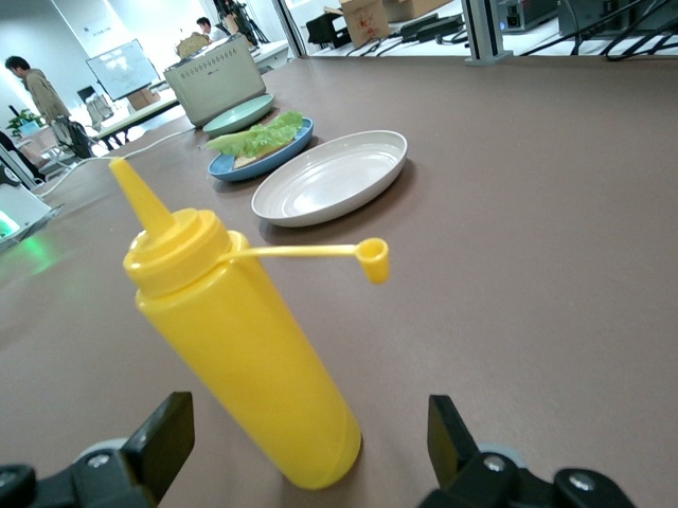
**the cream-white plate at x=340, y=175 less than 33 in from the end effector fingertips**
yep

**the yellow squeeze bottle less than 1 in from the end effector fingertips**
nope

